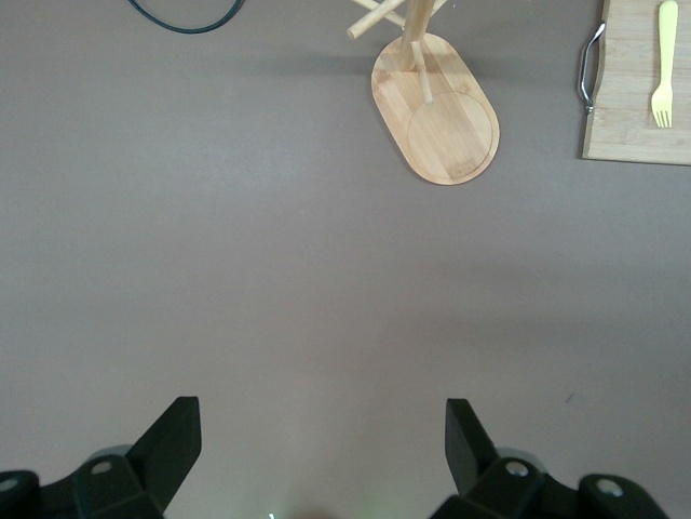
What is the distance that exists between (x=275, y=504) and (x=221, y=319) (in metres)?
0.326

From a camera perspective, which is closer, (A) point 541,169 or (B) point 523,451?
(A) point 541,169

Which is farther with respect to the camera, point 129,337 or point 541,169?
point 129,337

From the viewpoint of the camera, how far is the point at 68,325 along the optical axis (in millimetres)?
666

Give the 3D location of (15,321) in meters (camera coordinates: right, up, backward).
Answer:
(-0.538, -0.093, -0.669)

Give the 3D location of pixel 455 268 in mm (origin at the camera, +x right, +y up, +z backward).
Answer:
(158, -7, -623)

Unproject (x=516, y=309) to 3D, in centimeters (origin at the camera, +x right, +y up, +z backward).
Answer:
(25.2, -6.8, -62.8)

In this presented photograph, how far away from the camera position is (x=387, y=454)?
67.1cm

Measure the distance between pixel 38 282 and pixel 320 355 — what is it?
1.515 feet

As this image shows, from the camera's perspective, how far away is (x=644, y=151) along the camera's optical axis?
571 millimetres

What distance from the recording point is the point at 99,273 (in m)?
0.651

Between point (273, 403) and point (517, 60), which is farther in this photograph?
point (273, 403)

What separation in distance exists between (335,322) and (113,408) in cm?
39.6

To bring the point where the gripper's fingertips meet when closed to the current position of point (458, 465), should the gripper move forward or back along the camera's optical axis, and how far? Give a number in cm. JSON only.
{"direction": "back", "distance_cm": 3.4}

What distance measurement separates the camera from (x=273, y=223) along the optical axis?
0.627 m

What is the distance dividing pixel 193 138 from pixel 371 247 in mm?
308

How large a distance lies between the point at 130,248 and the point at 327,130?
0.353 metres

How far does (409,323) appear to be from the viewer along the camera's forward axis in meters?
0.639

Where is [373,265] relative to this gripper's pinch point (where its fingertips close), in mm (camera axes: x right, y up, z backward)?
(46, 60, -464)

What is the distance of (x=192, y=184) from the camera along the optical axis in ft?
2.051

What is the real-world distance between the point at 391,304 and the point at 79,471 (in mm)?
547

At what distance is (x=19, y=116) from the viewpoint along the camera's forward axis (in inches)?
24.52

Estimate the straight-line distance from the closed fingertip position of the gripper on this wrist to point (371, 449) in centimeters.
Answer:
56.0

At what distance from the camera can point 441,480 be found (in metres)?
0.673

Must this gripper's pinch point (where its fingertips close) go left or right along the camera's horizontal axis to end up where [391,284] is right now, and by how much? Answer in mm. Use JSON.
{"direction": "right", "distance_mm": 74}
